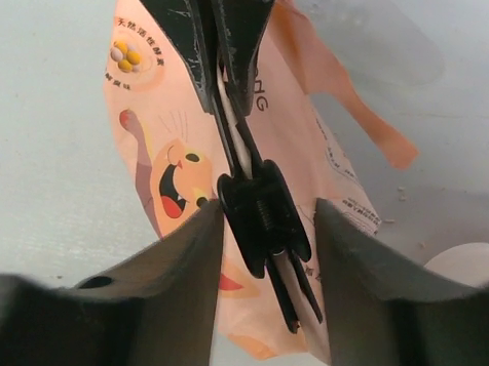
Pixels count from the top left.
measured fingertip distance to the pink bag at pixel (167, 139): 91 mm
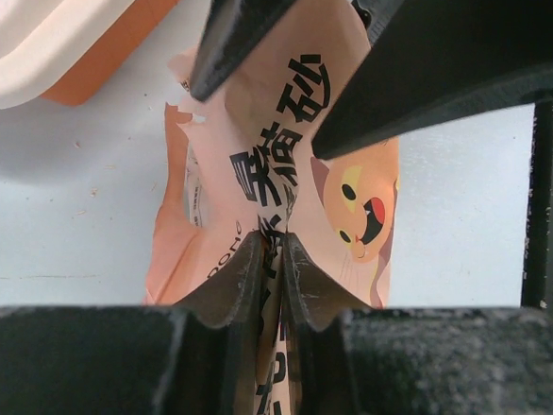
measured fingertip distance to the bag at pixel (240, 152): 35 mm
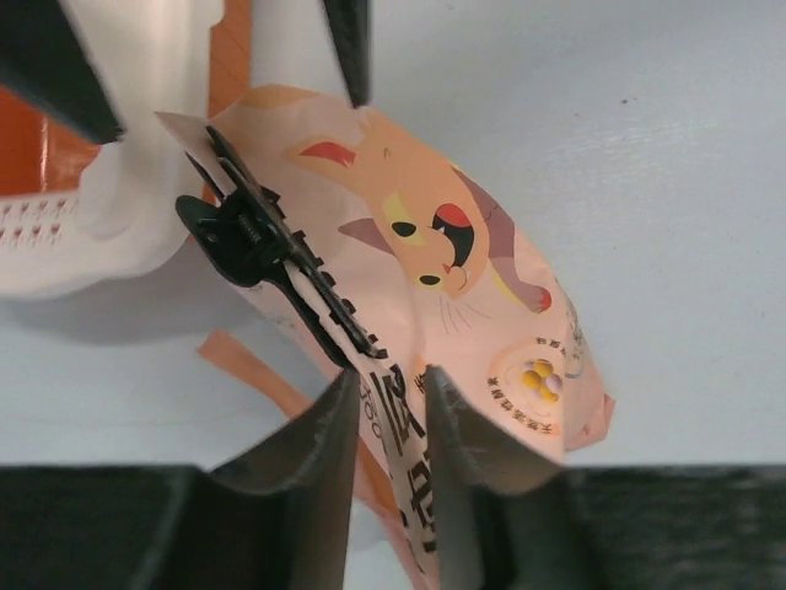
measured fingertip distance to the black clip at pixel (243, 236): 58 mm
